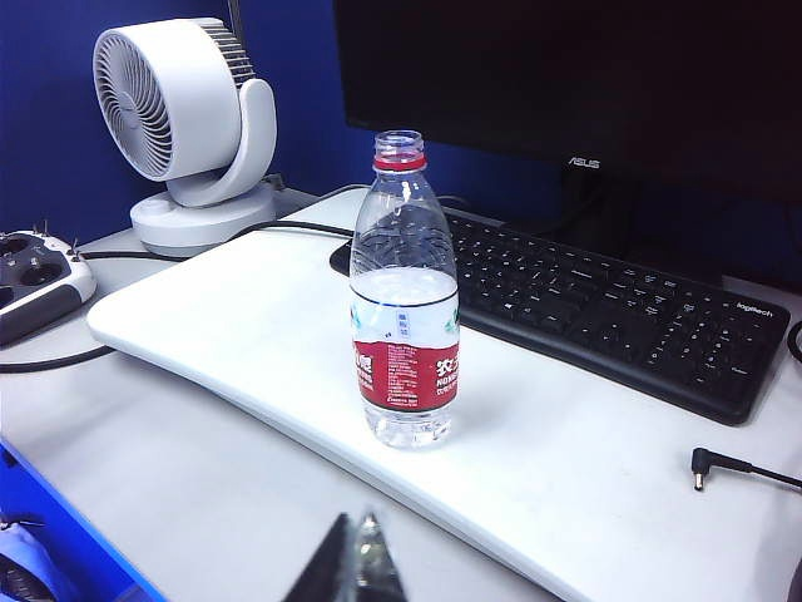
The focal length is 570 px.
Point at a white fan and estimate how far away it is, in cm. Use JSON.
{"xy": [189, 126], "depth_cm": 71.9}
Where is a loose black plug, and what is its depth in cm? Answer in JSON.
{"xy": [704, 463], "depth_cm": 38.6}
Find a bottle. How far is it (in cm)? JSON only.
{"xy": [404, 295], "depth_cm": 35.9}
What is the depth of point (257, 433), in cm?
48.7
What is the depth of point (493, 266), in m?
0.60
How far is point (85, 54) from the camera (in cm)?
78.6
